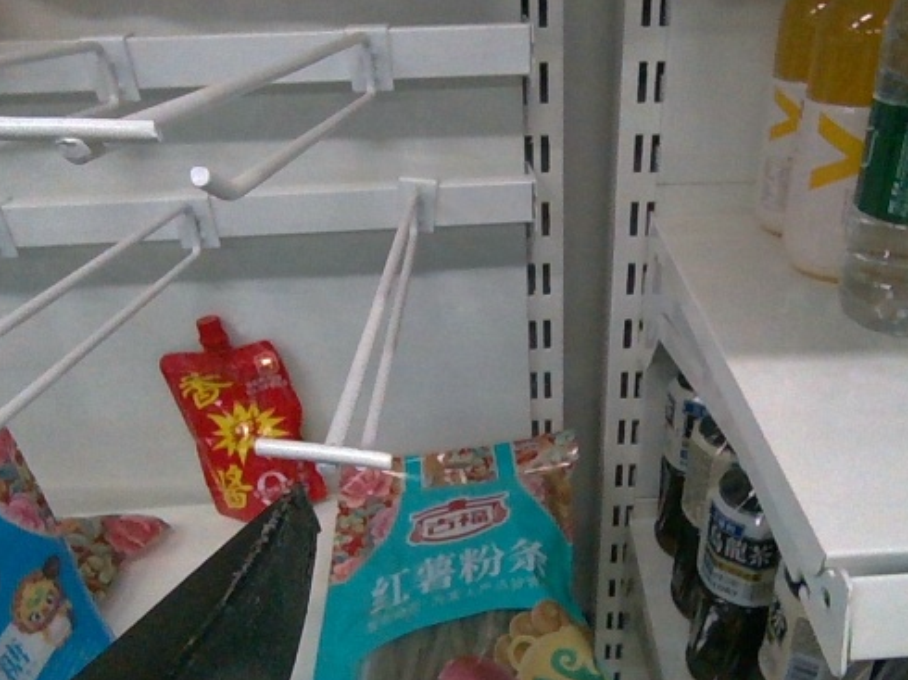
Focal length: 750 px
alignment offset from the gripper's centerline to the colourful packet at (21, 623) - 27.3 cm left, 23.3 cm down
